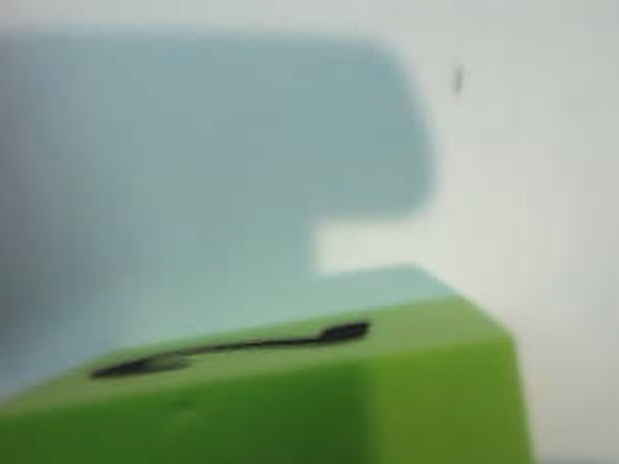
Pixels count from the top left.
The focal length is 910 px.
- depth to the spot at [250, 328]: 5.1 in
- line length the spot at [254, 107] to the spot at [167, 434]: 2.4 in
- the spot at [254, 107] distance from viewpoint: 5.1 in
- the spot at [167, 434] camera range: 3.2 in
